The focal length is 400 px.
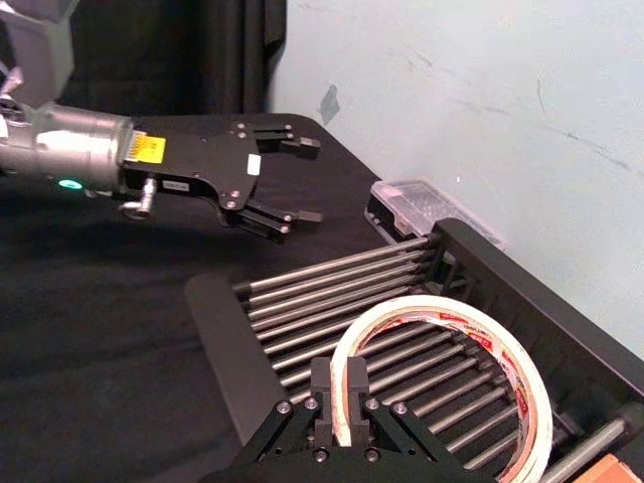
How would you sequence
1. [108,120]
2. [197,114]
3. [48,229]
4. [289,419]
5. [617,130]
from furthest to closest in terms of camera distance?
[197,114], [48,229], [617,130], [108,120], [289,419]

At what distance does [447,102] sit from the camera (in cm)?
48.2

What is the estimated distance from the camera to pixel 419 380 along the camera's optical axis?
0.332 m

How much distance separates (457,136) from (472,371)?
0.916 feet

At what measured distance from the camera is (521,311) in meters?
0.318

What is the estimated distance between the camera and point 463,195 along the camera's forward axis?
1.608 ft

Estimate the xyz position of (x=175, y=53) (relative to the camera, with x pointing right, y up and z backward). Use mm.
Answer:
(-303, 395, -801)

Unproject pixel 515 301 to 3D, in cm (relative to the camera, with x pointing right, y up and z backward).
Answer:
(15.6, -4.4, -32.1)

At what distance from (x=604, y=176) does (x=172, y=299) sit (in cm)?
39.9

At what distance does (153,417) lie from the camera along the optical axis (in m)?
0.279

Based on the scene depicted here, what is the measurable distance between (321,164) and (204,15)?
16.64 inches

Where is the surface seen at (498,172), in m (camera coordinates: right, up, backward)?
(0.192, 0.083, -0.435)

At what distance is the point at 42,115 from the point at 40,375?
7.36 inches

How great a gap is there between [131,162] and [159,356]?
0.153m

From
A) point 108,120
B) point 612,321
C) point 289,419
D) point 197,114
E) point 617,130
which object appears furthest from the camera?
point 197,114

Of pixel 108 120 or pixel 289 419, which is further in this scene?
pixel 108 120

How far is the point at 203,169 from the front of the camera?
0.965ft

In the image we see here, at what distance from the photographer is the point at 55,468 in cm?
24.4

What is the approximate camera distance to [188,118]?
2.256ft

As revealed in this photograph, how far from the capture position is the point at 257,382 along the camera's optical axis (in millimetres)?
216

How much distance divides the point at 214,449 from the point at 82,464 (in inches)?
3.19

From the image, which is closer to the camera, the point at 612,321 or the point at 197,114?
the point at 612,321

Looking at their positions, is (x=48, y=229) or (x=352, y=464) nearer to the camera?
(x=352, y=464)
